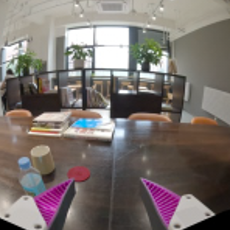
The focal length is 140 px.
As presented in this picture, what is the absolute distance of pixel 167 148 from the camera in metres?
0.68

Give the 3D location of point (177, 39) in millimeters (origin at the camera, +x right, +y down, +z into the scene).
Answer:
(2870, -3433, 4896)

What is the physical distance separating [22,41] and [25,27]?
2.655ft

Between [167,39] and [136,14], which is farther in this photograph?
[167,39]

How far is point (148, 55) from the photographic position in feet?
6.03

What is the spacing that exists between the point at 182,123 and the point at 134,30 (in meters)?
6.09

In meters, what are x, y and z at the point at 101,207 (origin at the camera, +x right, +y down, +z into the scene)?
(-0.034, 0.270, 0.331)

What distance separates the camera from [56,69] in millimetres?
5944

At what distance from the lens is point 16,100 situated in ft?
7.12

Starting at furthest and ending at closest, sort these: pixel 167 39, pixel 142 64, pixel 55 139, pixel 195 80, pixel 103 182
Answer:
pixel 167 39, pixel 195 80, pixel 142 64, pixel 55 139, pixel 103 182

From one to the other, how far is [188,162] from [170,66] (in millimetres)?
1750

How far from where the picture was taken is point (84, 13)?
4.81 metres

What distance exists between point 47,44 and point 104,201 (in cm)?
653.6

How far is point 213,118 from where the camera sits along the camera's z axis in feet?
10.08

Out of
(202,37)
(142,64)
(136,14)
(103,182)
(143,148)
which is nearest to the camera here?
(103,182)

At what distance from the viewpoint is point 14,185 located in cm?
34.3

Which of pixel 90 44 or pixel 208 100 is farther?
pixel 90 44

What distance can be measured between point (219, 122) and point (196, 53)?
2.48m

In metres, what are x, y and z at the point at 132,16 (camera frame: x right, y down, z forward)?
(0.908, -4.530, 4.908)

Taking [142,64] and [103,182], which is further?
[142,64]

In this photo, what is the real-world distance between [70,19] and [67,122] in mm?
6320

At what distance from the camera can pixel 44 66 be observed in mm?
5280

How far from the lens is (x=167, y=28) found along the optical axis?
5.05m
